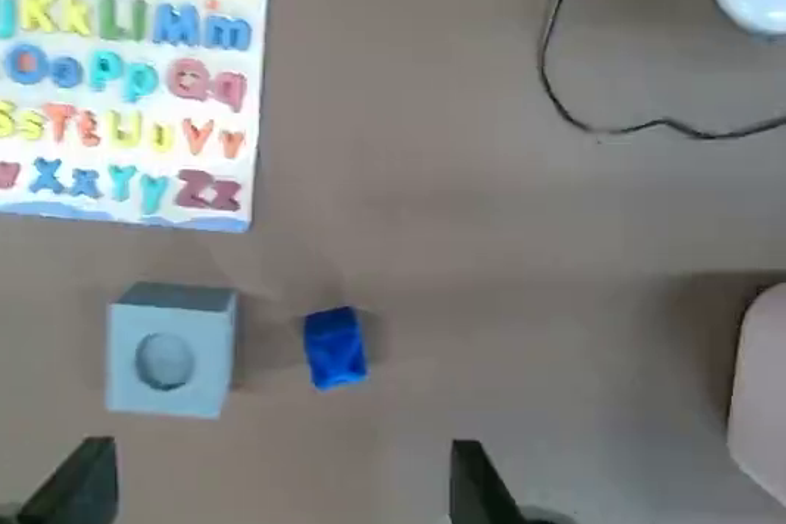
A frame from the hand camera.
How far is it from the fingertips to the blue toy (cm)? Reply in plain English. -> 31.1 centimetres in a straight line.
